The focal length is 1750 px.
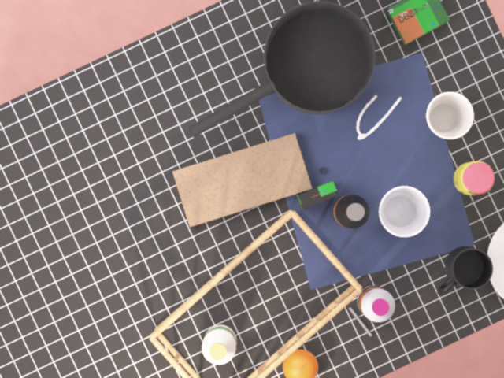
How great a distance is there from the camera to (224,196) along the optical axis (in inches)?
125.68

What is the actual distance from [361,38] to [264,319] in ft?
1.793

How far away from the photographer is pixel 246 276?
3.226 metres

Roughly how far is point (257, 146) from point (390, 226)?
0.935ft

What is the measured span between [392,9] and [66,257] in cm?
75.3

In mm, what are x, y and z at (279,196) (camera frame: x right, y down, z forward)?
(50, 14, 3192)

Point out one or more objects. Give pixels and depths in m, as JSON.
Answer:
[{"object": "cup", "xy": [450, 115], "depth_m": 3.223}, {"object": "box", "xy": [242, 179], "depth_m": 3.192}]

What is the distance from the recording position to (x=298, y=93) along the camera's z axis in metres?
3.224

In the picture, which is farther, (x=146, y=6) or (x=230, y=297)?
(x=146, y=6)

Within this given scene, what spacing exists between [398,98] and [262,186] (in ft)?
0.986

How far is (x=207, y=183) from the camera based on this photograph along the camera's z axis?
3192mm

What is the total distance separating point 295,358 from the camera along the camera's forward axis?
317.1 centimetres

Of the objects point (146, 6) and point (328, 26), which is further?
point (146, 6)

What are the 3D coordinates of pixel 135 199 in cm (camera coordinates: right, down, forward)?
(-21.4, 2.0, 322.7)

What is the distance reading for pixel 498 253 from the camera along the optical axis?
3.213 m

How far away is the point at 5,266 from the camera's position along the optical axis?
3226mm

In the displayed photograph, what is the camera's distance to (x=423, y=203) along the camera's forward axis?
3.153 meters
